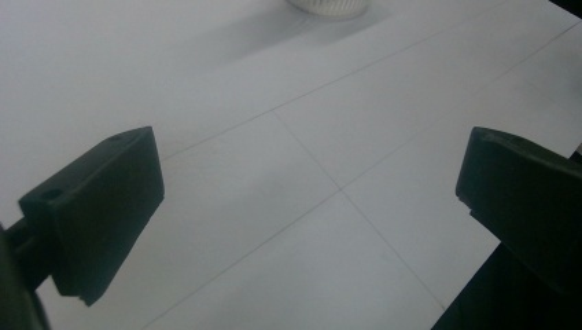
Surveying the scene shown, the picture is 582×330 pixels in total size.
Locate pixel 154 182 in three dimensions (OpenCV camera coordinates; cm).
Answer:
(-3.8, 0.5, 8.3)

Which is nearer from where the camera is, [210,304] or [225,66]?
[210,304]

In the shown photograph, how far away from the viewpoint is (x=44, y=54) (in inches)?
9.78

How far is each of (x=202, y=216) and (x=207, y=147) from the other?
0.056 meters

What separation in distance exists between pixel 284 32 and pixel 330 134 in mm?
141

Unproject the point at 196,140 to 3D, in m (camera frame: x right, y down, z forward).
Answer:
(-0.072, -0.018, 0.232)

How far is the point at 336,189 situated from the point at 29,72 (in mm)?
262

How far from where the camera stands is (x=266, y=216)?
0.687ft

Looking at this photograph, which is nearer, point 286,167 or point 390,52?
point 286,167

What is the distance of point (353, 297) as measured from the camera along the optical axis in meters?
0.191

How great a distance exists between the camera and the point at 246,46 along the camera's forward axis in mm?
302

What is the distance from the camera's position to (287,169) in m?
0.233

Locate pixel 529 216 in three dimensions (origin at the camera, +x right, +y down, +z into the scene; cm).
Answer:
(5.5, 1.2, 6.8)

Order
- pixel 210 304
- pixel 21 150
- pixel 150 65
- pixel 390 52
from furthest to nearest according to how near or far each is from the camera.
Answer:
pixel 390 52 → pixel 150 65 → pixel 21 150 → pixel 210 304

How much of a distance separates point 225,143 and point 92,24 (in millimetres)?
184

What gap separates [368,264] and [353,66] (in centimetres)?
20.6

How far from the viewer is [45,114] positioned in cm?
21.9

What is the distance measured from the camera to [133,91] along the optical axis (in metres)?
0.245

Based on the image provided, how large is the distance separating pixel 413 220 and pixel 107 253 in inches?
8.48

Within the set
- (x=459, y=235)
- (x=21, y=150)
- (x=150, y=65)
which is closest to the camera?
(x=21, y=150)

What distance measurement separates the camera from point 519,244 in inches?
2.78

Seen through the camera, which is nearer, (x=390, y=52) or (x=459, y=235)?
(x=459, y=235)

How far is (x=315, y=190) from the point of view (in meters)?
0.228
